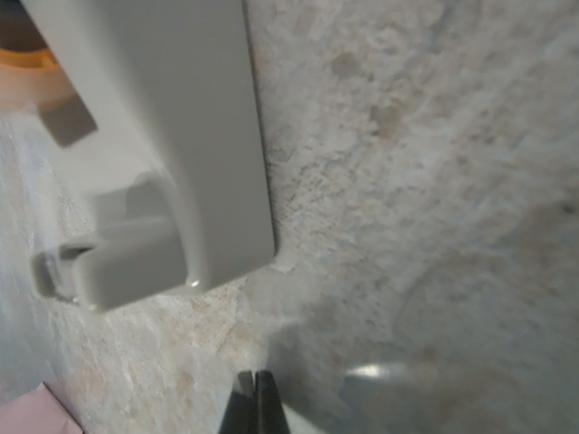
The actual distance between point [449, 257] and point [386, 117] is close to 0.027 metres.
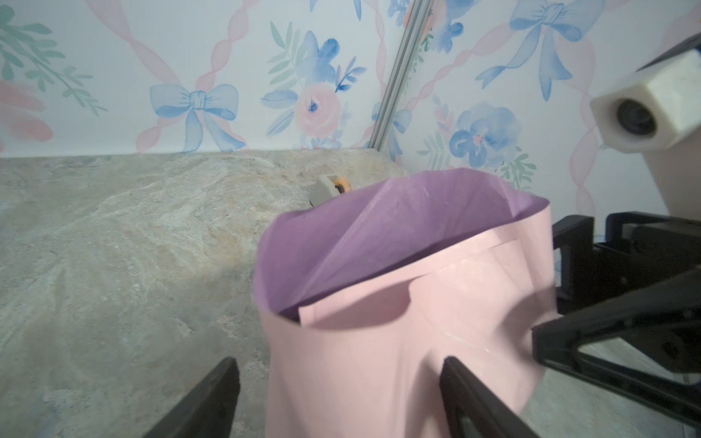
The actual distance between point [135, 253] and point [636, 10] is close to 0.793 metres.
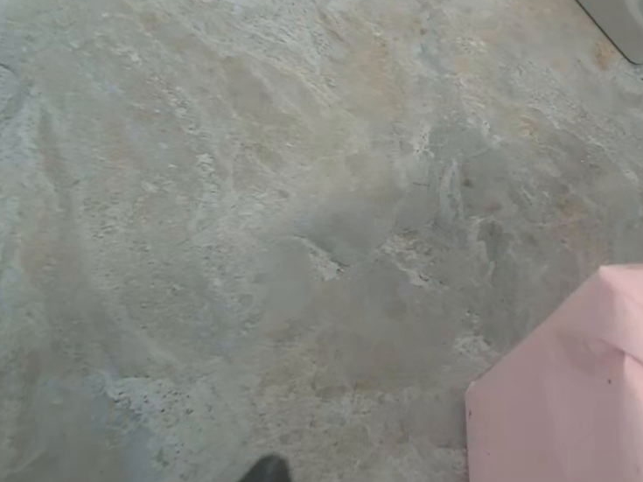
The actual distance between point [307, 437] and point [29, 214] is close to 0.133 metres.
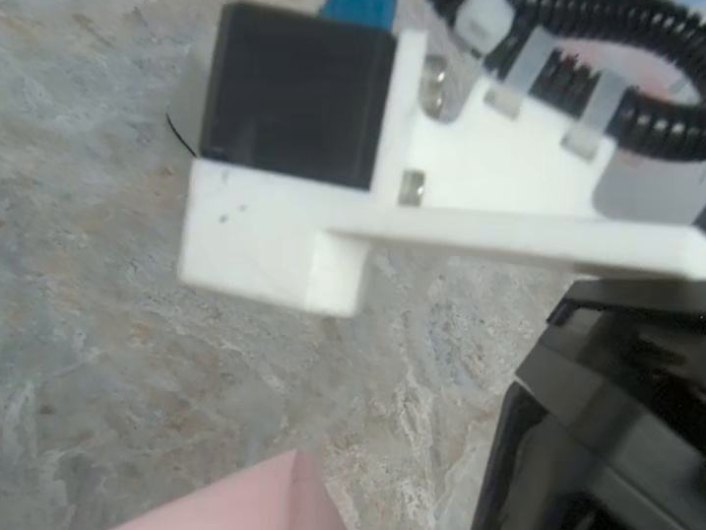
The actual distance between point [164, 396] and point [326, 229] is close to 0.218 metres.
